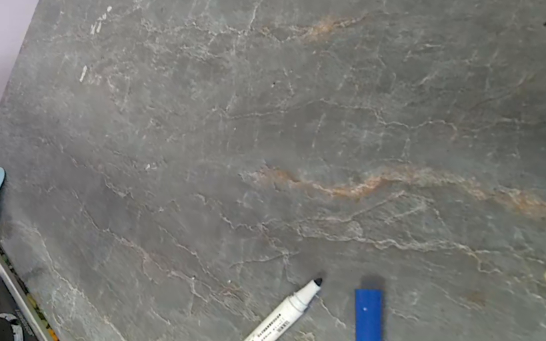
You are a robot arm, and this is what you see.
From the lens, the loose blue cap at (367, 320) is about 274mm away.
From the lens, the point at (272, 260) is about 322mm away.
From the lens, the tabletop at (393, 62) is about 321mm away.
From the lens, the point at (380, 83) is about 322mm away.
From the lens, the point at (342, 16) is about 347mm away.
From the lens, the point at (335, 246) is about 305mm away.
